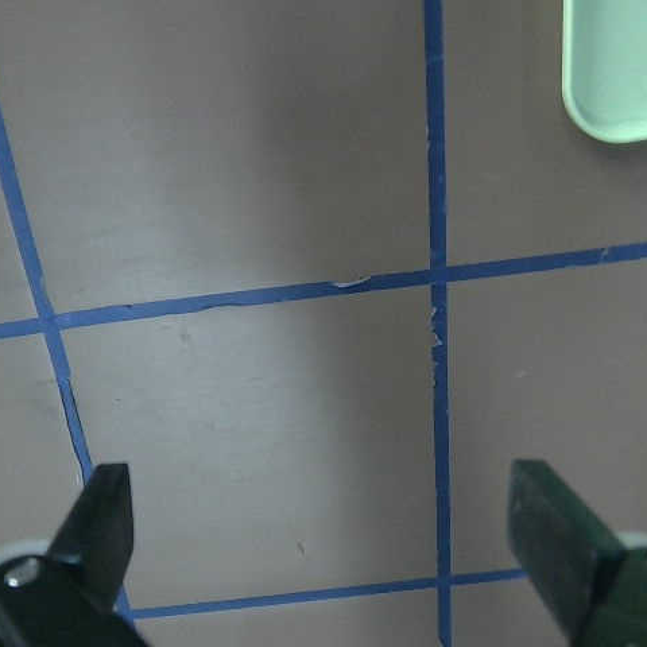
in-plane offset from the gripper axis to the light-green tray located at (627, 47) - right: 173 mm, up: 145 mm
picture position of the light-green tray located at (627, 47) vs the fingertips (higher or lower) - higher
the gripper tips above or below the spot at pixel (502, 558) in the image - above
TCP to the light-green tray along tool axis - 215 mm
